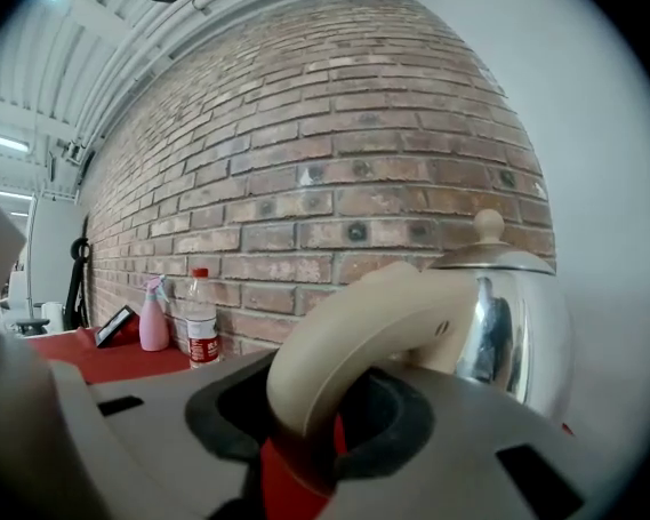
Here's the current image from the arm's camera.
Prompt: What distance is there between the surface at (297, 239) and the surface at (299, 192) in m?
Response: About 0.089 meters

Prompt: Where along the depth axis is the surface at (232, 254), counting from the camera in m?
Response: About 0.331 meters

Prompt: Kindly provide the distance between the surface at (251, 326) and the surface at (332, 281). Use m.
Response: About 0.187 meters

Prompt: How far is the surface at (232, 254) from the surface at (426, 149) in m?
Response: About 0.432 meters

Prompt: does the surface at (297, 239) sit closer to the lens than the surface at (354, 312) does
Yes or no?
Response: No

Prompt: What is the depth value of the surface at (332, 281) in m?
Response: About 0.288 meters

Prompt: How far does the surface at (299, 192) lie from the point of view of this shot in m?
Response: About 0.308 meters

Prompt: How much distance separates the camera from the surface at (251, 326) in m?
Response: About 0.312 meters

